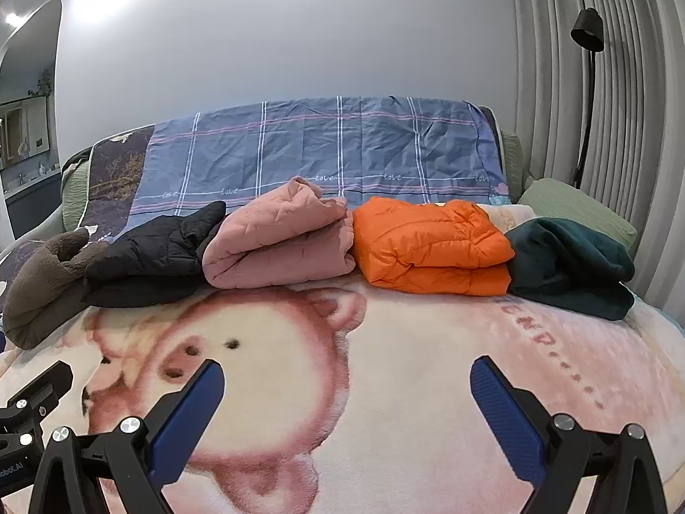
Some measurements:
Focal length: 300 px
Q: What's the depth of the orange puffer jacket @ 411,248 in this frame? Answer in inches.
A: 16.7 in
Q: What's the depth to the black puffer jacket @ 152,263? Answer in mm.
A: 391 mm
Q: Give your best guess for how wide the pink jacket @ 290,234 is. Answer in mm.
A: 226 mm
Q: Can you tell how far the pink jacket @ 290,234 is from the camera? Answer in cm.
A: 45.2 cm
